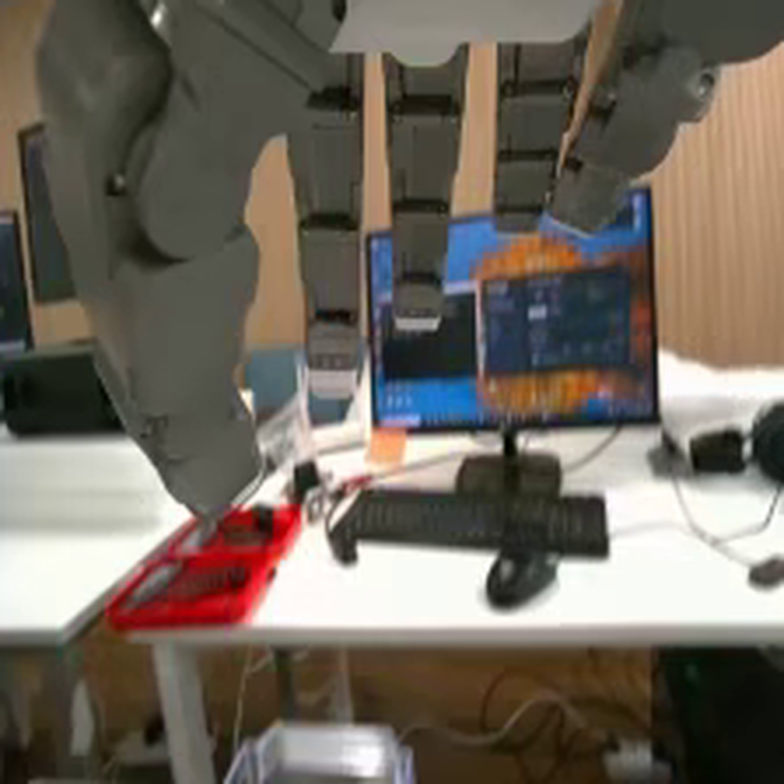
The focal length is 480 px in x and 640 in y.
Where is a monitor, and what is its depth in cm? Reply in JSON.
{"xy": [554, 323], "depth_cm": 89.3}
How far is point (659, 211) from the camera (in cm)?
217.2
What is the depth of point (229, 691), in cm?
182.2
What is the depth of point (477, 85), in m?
2.45
